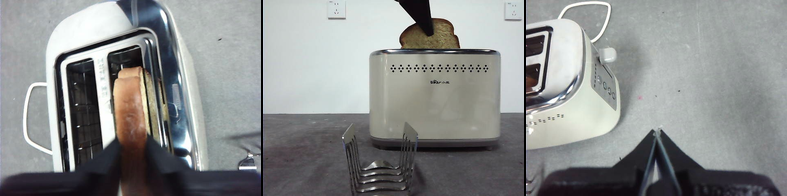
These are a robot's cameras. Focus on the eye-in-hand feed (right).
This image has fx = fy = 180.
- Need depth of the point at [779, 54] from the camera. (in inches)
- 16.1 inches
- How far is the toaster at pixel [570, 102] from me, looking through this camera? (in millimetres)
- 239 millimetres
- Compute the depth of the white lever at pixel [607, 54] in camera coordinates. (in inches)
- 11.9 inches
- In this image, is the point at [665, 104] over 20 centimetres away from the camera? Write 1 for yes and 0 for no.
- 1
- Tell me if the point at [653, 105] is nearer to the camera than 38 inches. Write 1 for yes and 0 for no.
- 1
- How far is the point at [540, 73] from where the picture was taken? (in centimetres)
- 24.3 centimetres
